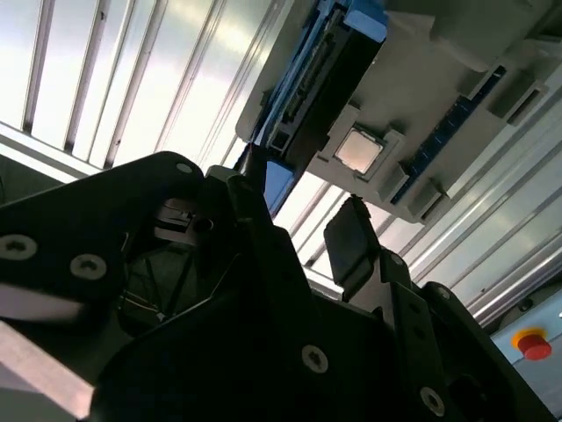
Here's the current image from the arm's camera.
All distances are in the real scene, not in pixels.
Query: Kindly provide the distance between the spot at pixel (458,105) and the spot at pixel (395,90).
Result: Around 2.1 inches.
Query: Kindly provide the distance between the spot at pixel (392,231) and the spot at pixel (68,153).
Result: Around 13.5 inches.
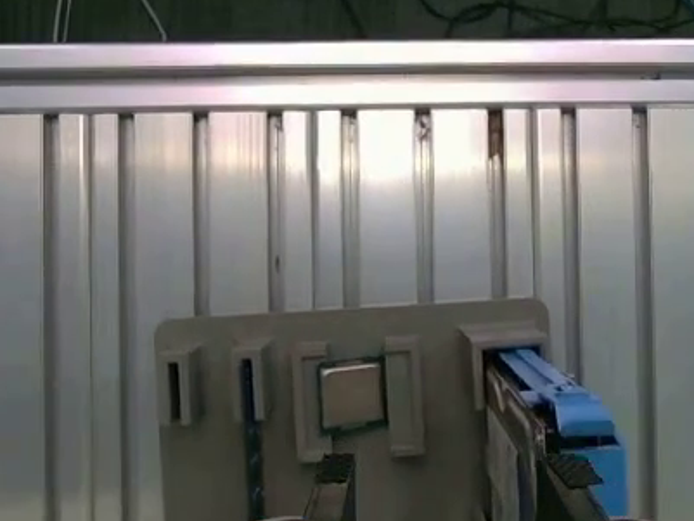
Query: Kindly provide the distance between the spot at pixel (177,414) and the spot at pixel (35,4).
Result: Around 44.6 inches.
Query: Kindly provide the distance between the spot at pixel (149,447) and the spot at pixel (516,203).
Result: Around 9.3 inches.
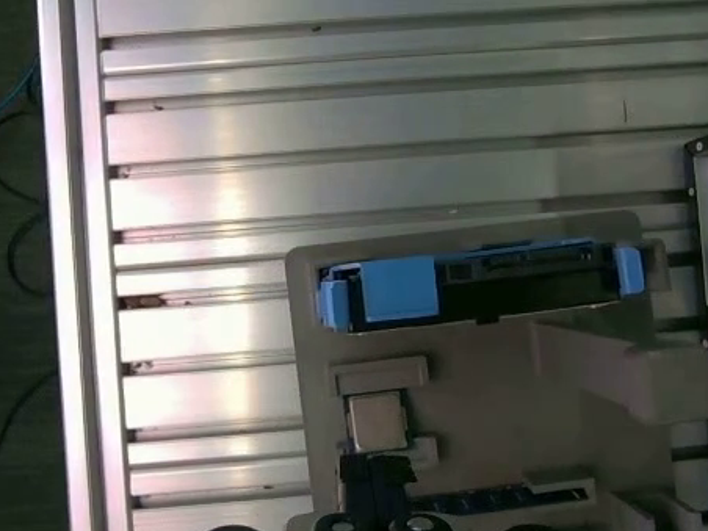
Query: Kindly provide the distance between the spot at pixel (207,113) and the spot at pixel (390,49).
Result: Around 4.7 inches.
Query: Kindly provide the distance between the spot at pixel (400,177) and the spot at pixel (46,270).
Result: Around 40.2 inches.
